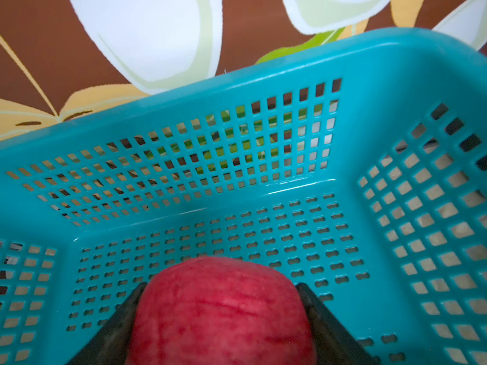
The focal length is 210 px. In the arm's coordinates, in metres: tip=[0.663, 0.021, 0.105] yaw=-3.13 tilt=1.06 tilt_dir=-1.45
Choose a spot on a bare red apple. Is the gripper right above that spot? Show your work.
Bare red apple: at (220, 322)
Going straight down, the gripper lands at: (222, 295)
Gap right in the image ~ 0.007 m
Gap up in the image ~ -0.010 m
Image right, in the arm's axes = (cos(yaw), sin(yaw)) = (cos(-3.13), sin(-3.13)) = (-1.000, -0.012)
Image up, in the arm's axes = (-sin(yaw), cos(yaw)) = (0.012, -1.000)
Move = gap right * image right + gap up * image up = 0.007 * (-1.000, -0.012) + (-0.010) * (0.012, -1.000) = (-0.007, 0.010) m
Target = tip + move = (0.663, 0.021) + (-0.007, 0.010) = (0.656, 0.031) m
Length of the move = sqrt((-0.007)**2 + 0.010**2) = 0.012 m
Lined up (within 0.02 m)? 0.012 < 0.02, so yes
